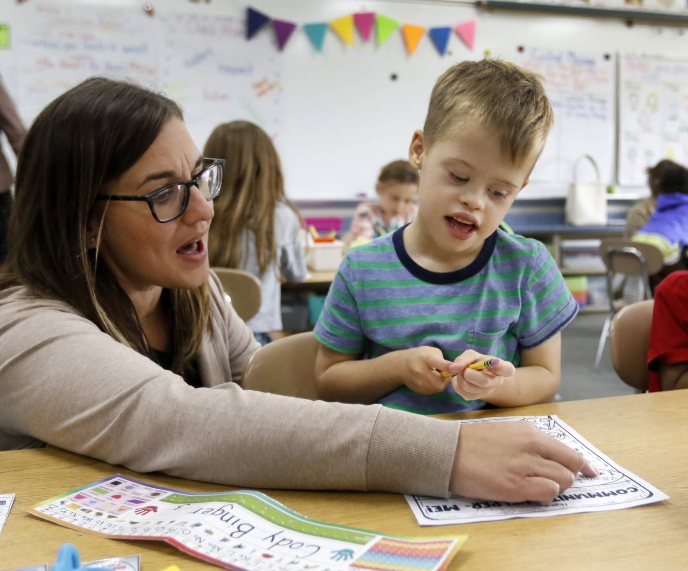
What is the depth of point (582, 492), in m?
0.682
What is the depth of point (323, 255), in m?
3.078
